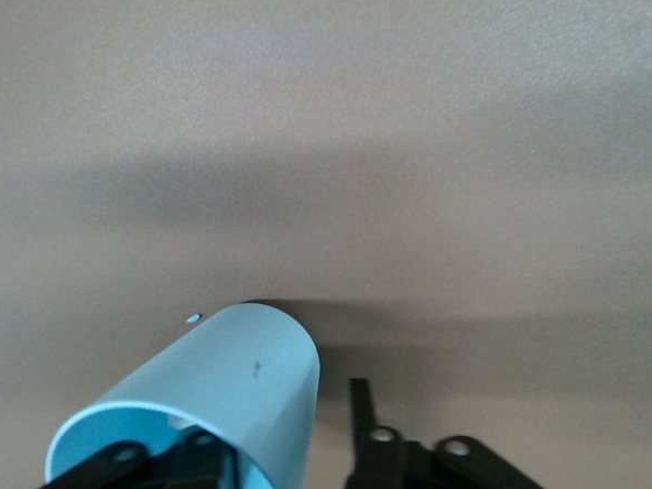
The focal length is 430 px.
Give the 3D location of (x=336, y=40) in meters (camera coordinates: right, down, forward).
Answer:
(0.004, -0.075, 0.155)

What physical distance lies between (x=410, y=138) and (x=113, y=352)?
0.609 feet

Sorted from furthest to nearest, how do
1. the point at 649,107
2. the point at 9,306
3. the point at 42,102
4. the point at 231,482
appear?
the point at 9,306 > the point at 42,102 > the point at 649,107 > the point at 231,482

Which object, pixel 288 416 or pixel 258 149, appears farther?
pixel 258 149

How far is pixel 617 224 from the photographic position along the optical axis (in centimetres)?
15.4

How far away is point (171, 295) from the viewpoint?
20.7 cm

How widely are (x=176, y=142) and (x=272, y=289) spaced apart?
0.248ft

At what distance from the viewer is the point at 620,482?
187 mm

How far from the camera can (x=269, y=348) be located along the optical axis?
0.160 meters

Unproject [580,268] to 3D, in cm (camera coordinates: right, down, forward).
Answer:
(9.9, 0.9, 16.2)

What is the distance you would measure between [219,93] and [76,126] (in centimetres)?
7.0

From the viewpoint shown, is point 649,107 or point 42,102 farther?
point 42,102

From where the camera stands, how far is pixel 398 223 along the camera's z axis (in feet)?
0.564

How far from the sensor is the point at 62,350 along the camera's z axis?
23.3 centimetres

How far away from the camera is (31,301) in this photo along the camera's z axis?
0.227 m

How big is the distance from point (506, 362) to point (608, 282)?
0.170 feet

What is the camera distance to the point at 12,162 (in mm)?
202

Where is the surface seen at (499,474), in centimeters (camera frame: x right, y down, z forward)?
(4.0, 5.3, 9.7)

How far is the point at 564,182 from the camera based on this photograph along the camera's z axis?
15.4cm

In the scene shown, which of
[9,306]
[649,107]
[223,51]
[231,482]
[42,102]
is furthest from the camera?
[9,306]

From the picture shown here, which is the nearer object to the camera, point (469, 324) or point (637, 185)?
point (637, 185)

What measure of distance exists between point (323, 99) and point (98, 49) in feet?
0.318

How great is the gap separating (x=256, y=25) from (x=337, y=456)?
0.660 ft
